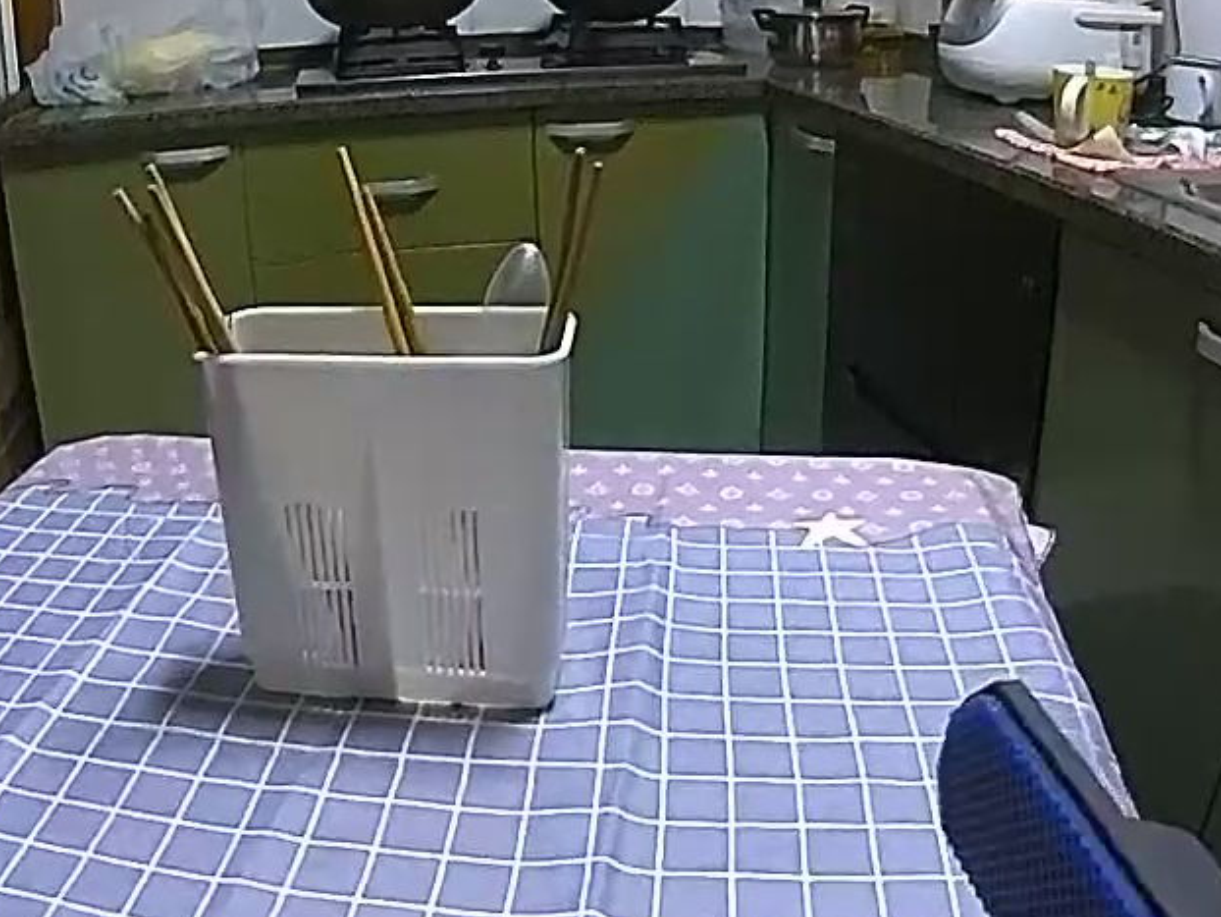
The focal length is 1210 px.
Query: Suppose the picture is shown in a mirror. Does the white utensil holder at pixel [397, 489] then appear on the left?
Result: no
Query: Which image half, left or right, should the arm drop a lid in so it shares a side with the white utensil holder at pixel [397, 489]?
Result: left
